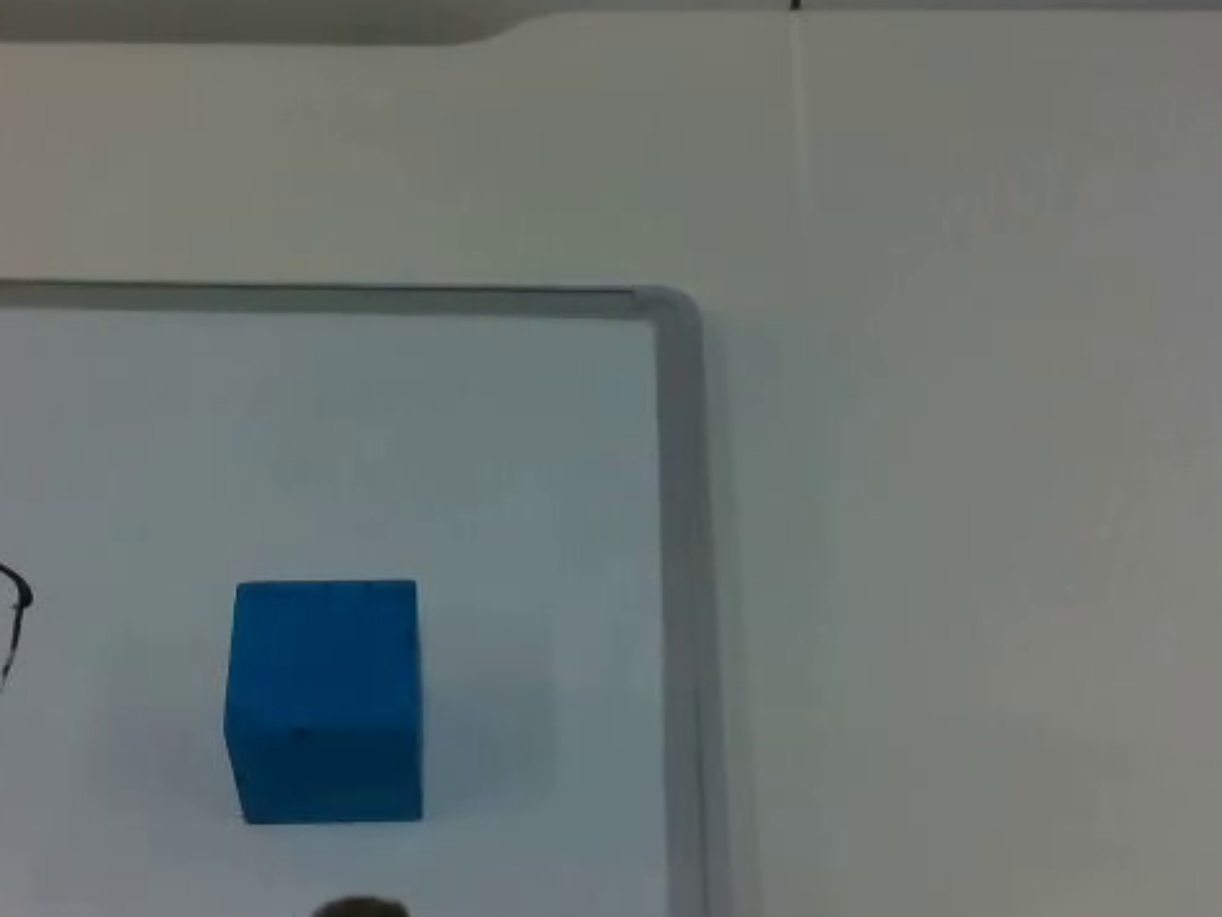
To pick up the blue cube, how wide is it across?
0.049 metres.
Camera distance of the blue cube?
0.394 metres.
